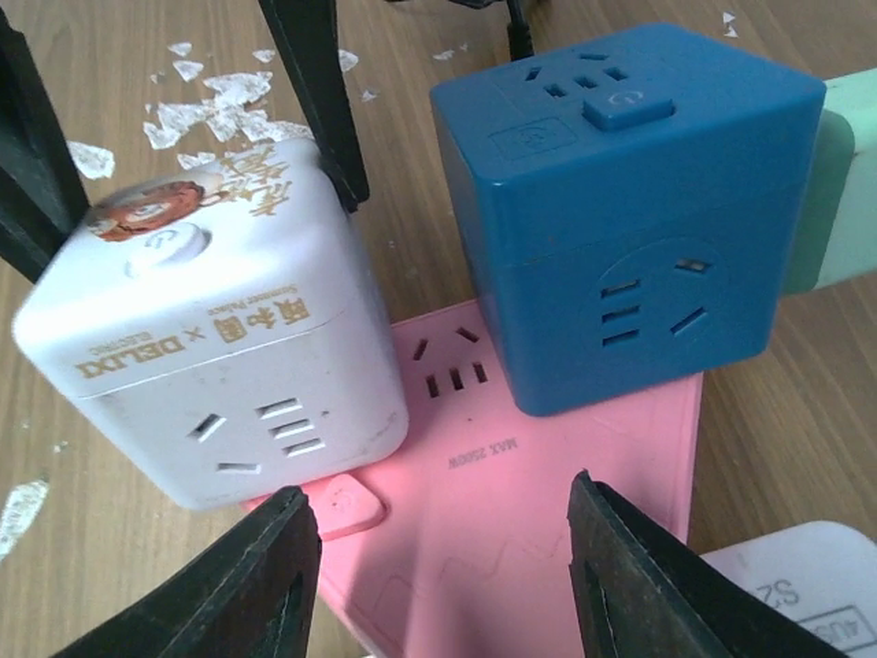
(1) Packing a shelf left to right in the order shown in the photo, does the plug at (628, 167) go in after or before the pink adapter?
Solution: After
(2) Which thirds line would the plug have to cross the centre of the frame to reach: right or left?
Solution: Left
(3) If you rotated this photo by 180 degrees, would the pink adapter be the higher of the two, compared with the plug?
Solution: Yes
